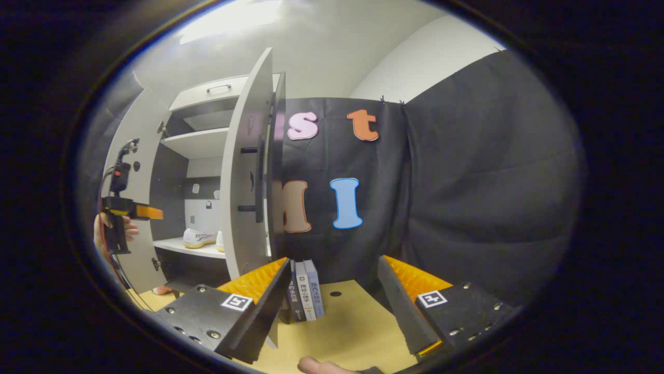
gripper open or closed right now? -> Open
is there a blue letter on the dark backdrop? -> Yes, a blue letter is on the dark backdrop.
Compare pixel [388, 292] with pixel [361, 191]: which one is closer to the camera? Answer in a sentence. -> Of pixel [388, 292] and pixel [361, 191], the lower depth value goes to pixel [388, 292].
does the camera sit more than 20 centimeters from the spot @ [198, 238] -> yes
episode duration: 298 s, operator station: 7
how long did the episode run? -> The episode ran for 298 s.
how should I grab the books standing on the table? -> Squeeze gently across the spines, keep upright
